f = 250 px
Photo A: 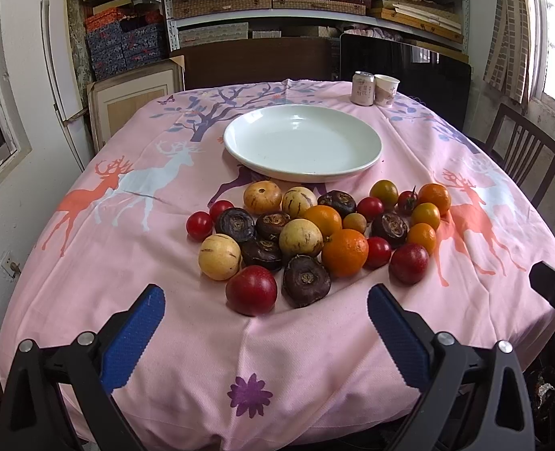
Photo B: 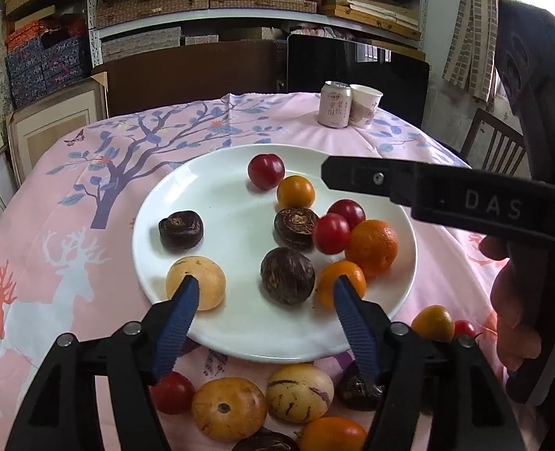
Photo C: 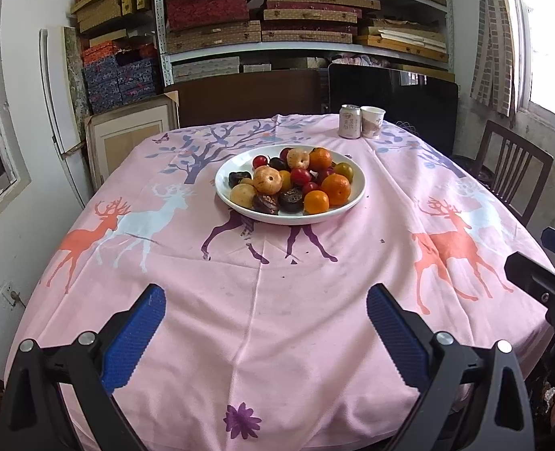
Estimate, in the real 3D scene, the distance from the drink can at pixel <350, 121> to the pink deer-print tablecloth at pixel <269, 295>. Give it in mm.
548 mm
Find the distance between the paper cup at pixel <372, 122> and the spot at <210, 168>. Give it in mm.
455 mm
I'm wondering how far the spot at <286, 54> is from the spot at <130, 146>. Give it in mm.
1093 mm
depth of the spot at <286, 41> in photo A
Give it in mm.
1064 mm
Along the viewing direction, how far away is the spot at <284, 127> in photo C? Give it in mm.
720 mm
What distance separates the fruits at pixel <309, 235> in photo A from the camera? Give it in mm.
216 mm
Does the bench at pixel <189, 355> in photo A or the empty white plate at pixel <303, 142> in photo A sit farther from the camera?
the empty white plate
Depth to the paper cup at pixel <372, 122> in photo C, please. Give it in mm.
615 mm
